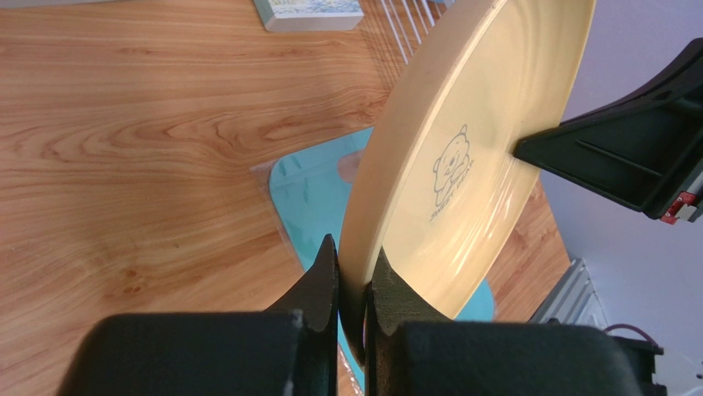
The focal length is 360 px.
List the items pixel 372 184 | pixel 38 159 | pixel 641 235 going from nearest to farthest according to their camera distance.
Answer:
1. pixel 372 184
2. pixel 38 159
3. pixel 641 235

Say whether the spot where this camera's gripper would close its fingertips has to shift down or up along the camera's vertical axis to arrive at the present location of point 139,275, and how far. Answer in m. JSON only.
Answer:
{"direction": "down", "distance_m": 0.032}

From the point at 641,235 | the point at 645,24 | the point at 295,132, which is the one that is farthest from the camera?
the point at 641,235

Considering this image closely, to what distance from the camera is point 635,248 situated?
0.67 m

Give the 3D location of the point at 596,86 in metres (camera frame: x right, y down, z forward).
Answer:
(0.434, -0.208, 0.637)

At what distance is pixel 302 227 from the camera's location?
335 millimetres

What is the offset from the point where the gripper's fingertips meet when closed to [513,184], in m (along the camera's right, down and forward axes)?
(0.107, -0.030, 0.092)

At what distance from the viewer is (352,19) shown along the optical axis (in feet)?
1.37

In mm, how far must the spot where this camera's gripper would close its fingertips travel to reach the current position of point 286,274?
181

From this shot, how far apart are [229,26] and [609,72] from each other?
0.63m

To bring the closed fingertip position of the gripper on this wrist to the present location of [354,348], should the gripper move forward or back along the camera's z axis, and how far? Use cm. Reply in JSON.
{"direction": "back", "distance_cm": 4.1}

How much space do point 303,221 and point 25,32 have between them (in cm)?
23.8

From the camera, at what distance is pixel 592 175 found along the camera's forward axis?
0.22 m

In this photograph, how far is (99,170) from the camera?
9.59 inches

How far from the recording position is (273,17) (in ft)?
1.13

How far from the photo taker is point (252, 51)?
1.129 ft

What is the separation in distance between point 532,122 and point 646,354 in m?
0.38

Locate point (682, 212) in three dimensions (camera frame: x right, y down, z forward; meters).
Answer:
(0.180, 0.006, 0.195)

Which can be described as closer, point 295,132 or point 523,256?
point 295,132

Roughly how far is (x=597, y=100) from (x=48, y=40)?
30.24 inches

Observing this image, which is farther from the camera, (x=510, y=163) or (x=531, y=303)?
(x=531, y=303)

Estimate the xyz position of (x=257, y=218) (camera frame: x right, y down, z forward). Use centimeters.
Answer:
(-8.6, 1.4, 31.0)

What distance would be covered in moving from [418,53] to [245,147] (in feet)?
0.82

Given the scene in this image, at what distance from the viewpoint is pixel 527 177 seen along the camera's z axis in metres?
0.25

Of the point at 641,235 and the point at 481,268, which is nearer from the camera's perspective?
the point at 481,268

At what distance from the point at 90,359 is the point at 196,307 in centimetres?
25.8

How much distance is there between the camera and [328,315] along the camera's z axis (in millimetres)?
74
